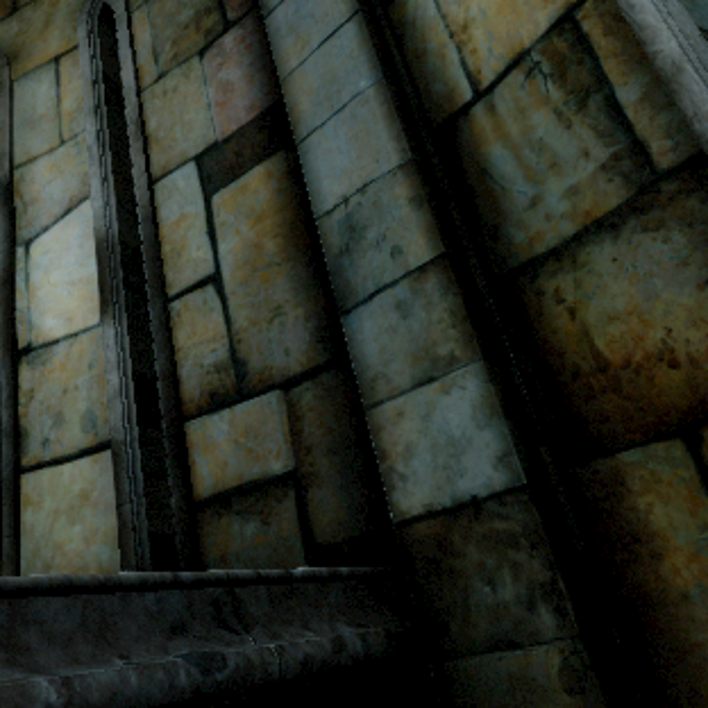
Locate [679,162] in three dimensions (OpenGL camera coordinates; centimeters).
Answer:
(83, 52, -203)

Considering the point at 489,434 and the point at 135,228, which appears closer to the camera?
the point at 489,434

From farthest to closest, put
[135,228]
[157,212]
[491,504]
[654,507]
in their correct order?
[135,228] → [157,212] → [491,504] → [654,507]

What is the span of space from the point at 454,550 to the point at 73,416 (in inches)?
75.7

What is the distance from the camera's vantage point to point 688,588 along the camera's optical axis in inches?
78.0

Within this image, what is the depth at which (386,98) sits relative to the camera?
2622 mm

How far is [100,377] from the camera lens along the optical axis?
3301 millimetres

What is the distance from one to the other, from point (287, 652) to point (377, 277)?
1.25 m

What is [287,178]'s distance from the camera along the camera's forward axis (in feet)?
10.1

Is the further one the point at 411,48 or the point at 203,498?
the point at 203,498

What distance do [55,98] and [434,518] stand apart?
10.8ft

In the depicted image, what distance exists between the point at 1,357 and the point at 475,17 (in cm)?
268

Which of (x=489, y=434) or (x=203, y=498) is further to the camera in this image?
(x=203, y=498)

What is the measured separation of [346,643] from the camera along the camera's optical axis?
1962mm

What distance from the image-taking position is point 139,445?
10.3ft

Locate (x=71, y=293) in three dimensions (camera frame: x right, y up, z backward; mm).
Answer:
(-1445, 306, -3507)

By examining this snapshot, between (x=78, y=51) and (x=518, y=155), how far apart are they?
2977 mm

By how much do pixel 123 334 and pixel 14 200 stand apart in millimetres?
1248

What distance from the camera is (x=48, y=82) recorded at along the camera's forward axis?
13.2 feet

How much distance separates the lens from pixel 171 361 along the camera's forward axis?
3131 millimetres

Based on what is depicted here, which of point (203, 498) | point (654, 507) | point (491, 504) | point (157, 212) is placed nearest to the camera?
point (654, 507)

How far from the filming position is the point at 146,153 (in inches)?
140

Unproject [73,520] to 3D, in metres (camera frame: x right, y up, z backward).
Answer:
(-1.25, -0.73, -3.14)
